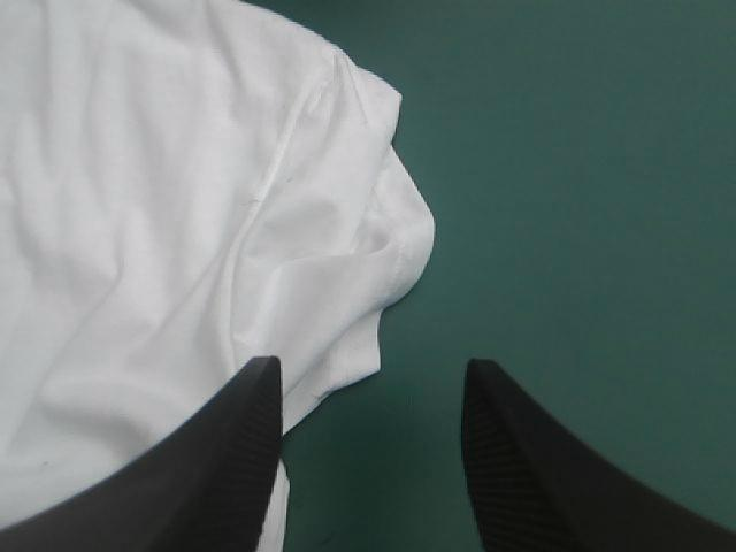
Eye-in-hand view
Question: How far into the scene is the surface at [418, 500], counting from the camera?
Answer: Around 10.5 inches.

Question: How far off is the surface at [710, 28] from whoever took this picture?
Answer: Around 13.5 inches.

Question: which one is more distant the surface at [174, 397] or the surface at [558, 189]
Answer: The surface at [558, 189].

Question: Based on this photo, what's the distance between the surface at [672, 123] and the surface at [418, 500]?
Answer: Around 9.7 inches.

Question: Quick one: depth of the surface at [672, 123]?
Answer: Around 12.7 inches.

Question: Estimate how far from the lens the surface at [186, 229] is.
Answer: Around 11.4 inches.

